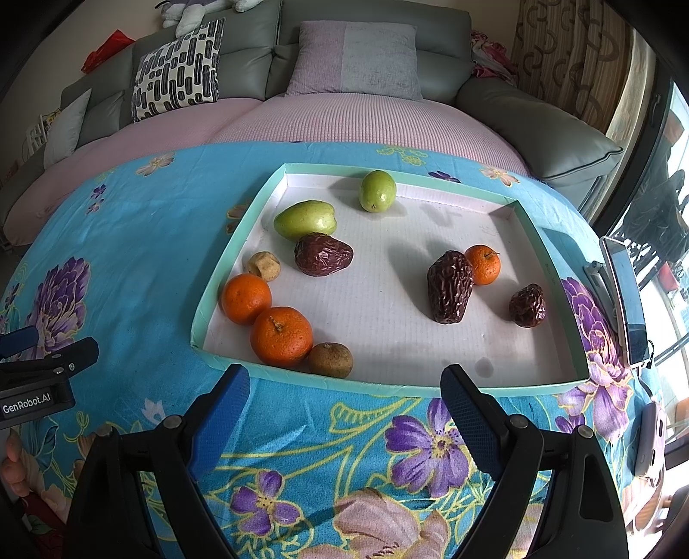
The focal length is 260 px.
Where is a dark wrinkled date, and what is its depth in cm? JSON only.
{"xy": [319, 255], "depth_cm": 19.4}
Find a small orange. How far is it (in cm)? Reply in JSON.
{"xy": [247, 296], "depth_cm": 16.7}
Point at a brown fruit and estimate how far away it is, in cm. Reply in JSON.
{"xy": [451, 274], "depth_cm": 18.3}
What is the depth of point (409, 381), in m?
0.167
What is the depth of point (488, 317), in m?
0.196
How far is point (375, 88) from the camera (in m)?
0.591
